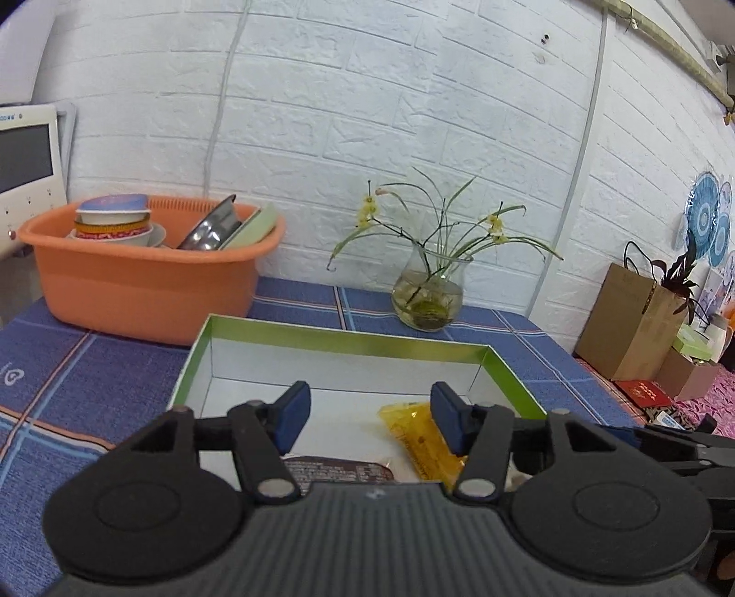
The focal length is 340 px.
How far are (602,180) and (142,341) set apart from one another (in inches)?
34.11

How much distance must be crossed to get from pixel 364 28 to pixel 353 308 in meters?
0.458

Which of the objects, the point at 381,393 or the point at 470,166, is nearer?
the point at 381,393

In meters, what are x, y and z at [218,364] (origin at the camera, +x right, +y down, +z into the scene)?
(-0.149, 0.055, 0.291)

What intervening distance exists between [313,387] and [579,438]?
27.6 centimetres

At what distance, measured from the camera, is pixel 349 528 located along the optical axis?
0.155 feet

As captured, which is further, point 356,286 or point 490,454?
point 356,286

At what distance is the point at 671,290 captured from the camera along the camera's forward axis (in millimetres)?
592

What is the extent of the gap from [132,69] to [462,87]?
0.561 m

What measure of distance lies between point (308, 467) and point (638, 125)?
92.1 cm

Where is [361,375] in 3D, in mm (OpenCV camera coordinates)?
(-17, 68, 329)

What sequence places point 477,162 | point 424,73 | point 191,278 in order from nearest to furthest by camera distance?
point 191,278
point 424,73
point 477,162

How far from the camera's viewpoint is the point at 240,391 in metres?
0.291

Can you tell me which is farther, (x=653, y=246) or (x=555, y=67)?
(x=653, y=246)

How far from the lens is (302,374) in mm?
315

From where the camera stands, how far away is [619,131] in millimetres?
553

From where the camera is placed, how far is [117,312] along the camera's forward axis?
10.74 inches

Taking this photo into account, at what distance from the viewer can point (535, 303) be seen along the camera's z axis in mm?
695

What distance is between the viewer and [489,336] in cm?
55.3

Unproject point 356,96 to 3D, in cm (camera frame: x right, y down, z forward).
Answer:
(-3.5, -32.4, 46.1)

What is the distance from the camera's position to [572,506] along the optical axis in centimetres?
4.7

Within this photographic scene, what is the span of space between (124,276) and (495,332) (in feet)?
1.803

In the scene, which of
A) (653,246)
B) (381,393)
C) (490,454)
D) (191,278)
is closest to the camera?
(490,454)
